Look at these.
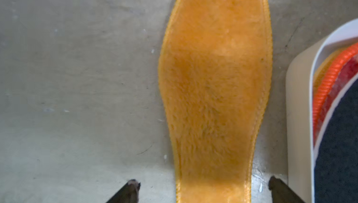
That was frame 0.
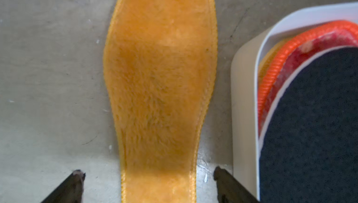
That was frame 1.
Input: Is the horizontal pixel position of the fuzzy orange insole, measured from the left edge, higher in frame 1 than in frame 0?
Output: No.
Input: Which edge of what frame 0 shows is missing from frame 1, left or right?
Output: Left.
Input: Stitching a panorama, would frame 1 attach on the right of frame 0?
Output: Yes.
